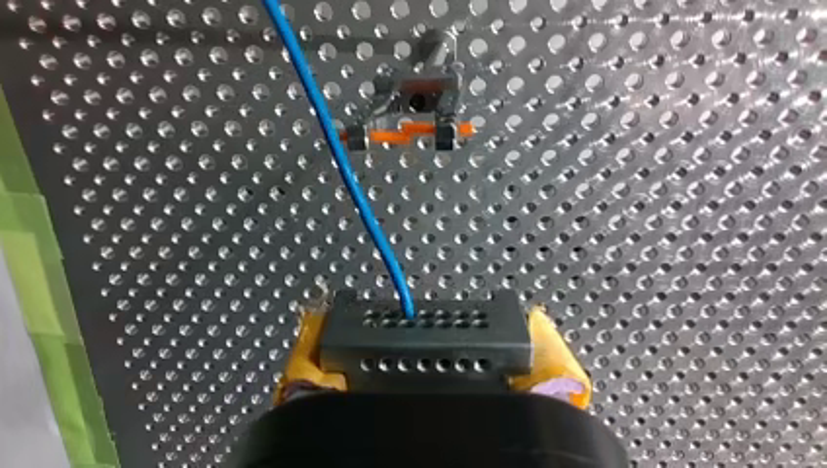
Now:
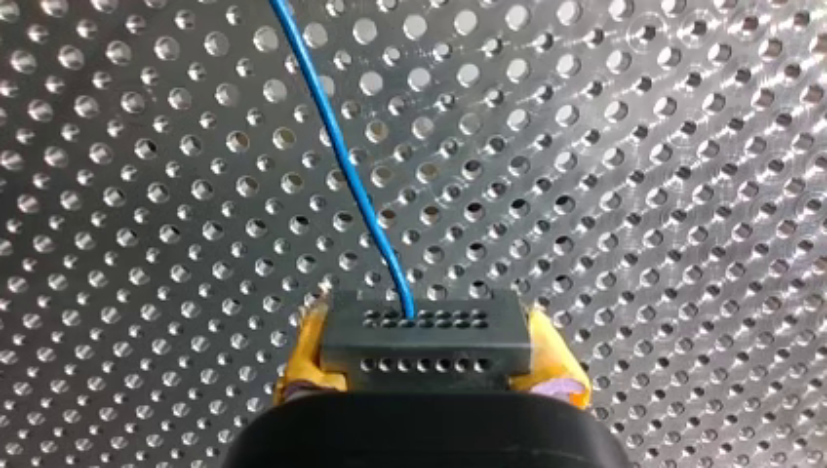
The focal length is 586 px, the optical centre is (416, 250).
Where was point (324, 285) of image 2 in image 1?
hidden
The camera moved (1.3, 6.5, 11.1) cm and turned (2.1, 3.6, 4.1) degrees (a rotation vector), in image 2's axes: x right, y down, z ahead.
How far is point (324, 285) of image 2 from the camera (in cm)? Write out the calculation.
Match in image 1: hidden, so can't triangulate
Depth ≈ 28.2 cm
